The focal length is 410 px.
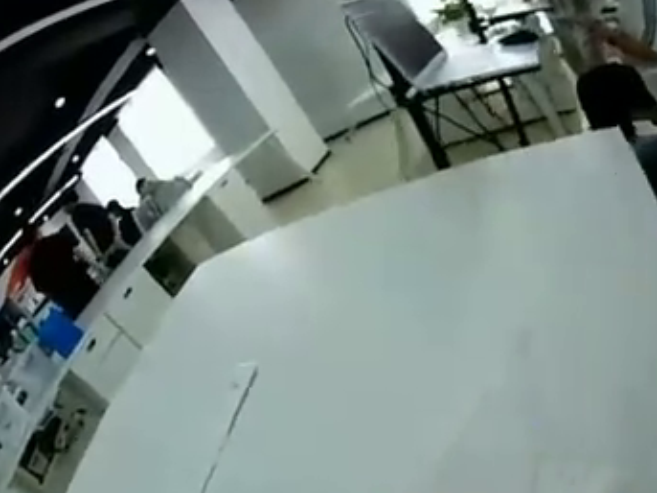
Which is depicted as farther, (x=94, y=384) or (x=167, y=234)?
(x=167, y=234)

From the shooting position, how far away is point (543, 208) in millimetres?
500

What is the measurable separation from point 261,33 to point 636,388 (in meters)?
5.463

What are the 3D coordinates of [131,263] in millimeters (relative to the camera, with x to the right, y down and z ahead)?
(-1532, 63, 2871)

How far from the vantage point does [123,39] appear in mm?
4044

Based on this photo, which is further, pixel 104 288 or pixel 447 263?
pixel 104 288

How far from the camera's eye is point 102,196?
19.209ft

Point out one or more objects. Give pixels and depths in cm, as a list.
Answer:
- desk (479, 58): 81.9 cm
- white table (462, 307): 44.3 cm
- narrow pale strip (215, 453): 50.3 cm

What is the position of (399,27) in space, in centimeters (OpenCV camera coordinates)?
(13.8, -53.0, 86.2)

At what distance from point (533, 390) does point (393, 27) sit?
0.834 metres

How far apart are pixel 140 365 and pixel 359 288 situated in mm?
724

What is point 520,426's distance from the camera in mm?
285

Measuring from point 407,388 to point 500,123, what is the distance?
9.351 ft

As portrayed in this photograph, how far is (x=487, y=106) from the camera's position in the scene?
9.313ft

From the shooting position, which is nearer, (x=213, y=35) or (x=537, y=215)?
(x=537, y=215)

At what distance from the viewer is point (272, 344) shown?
632 millimetres

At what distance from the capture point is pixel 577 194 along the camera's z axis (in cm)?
47.9

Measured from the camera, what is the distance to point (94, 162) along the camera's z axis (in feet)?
18.902
